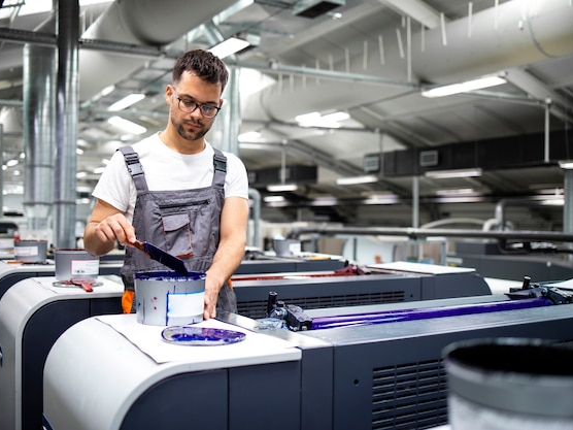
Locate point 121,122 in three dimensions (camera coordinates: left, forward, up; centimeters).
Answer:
(297, 1051, 167)

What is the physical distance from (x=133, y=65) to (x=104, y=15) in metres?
0.87

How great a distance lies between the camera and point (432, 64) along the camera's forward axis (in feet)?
17.7

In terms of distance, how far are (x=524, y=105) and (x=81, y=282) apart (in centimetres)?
799

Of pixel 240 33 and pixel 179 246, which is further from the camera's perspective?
pixel 240 33

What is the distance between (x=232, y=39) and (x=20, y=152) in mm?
9971

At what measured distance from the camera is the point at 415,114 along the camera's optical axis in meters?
9.67

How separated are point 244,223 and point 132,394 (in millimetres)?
823

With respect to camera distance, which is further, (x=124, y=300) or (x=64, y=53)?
(x=64, y=53)

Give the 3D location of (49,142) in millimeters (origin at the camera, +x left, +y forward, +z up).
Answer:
(2371, 5868, 723)

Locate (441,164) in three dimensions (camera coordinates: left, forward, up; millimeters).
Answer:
(-2595, 9748, 845)

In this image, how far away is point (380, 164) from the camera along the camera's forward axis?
35.8ft

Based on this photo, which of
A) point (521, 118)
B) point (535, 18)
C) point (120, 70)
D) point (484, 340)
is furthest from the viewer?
point (521, 118)

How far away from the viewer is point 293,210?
725 inches

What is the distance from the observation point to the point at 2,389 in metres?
1.89

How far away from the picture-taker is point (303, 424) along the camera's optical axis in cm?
103

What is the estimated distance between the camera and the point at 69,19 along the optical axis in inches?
168

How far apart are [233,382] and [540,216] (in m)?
12.3

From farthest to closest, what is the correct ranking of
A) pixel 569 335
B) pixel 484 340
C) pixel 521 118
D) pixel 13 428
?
1. pixel 521 118
2. pixel 13 428
3. pixel 569 335
4. pixel 484 340

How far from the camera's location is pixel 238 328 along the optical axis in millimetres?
1195

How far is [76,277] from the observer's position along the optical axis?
1968 millimetres

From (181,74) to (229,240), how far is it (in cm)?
46

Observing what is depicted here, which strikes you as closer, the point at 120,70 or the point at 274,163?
the point at 120,70
